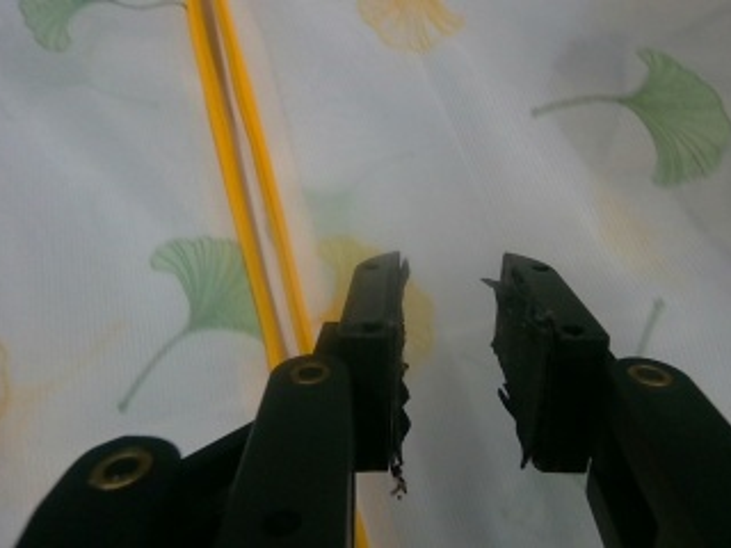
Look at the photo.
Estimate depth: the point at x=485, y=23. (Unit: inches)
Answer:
roughly 8.6 inches
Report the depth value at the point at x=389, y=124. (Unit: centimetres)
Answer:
roughly 19.7 centimetres
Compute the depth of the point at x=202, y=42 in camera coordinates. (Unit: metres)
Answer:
roughly 0.207 metres
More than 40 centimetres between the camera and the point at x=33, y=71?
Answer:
no
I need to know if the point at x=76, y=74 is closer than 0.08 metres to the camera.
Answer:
no
